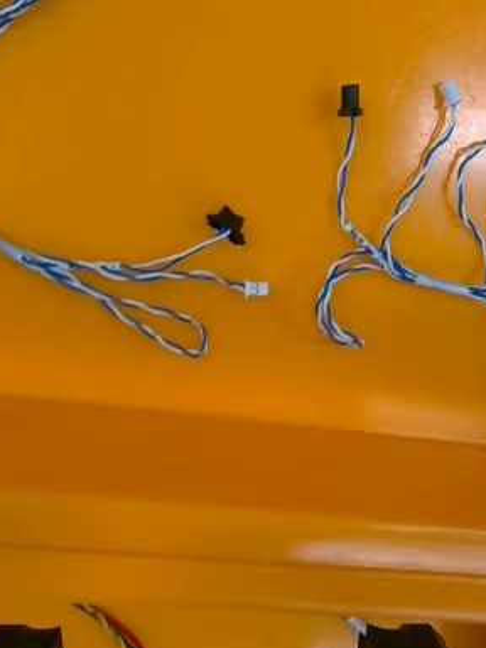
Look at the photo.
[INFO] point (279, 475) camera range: 8.1 inches
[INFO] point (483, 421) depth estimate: 10.3 inches
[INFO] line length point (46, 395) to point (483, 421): 6.5 inches
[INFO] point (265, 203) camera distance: 9.0 inches
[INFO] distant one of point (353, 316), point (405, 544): point (353, 316)
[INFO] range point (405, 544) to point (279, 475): 1.6 inches
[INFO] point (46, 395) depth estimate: 9.0 inches
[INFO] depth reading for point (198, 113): 8.6 inches
